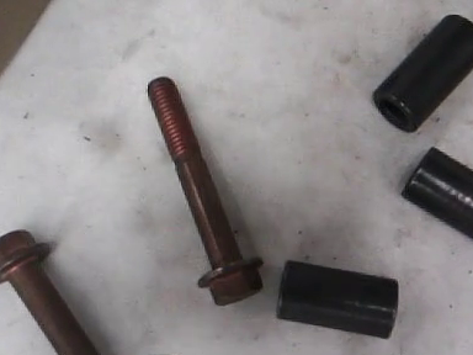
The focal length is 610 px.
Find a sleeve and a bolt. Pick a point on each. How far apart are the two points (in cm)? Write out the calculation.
Sleeve: pixel (338, 298), depth ≈ 17.3 cm
Bolt: pixel (203, 191), depth ≈ 18.3 cm
Gap across the image ≈ 5.0 cm
Depth gap = 18.3 − 17.3 = 1.0 cm
Straight-line distance = √(gap across the image² + depth gap²) = √(5.0² + 1.0²) = 5.1 cm
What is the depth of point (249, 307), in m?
0.188
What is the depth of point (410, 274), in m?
0.188
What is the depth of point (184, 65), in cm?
19.9
